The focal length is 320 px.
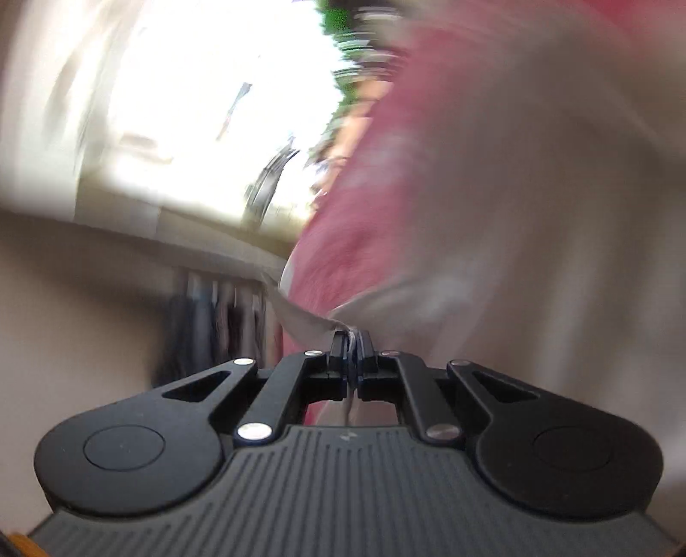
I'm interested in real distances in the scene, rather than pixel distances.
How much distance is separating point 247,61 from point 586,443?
314.3 cm

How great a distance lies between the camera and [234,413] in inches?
2.83

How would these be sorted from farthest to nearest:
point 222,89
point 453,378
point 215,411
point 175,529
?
point 222,89, point 453,378, point 215,411, point 175,529

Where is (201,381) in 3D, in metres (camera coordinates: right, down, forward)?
(-0.041, 0.027, 0.079)

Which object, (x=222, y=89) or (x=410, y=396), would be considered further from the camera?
(x=222, y=89)

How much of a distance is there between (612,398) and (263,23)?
316.7 centimetres

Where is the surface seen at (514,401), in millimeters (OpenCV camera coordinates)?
(43, 31, 72)

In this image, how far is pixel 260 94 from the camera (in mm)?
2453

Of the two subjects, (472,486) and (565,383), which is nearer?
(472,486)

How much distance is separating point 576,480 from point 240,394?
0.263 feet

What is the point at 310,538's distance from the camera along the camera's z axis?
0.115 ft

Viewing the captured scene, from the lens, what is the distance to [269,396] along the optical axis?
7.4cm

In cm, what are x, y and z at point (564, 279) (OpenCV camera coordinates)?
(8.9, -0.1, 11.2)

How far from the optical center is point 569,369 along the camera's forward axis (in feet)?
0.327

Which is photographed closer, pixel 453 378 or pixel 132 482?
pixel 132 482

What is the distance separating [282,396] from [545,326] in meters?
0.107

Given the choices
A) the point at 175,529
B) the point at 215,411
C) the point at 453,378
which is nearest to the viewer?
the point at 175,529

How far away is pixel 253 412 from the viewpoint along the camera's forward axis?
2.61 inches

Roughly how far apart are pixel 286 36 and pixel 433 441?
307.6 centimetres

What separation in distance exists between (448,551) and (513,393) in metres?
0.051

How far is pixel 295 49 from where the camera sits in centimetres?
223.1

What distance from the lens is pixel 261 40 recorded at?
2152 millimetres

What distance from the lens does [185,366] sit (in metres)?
0.398
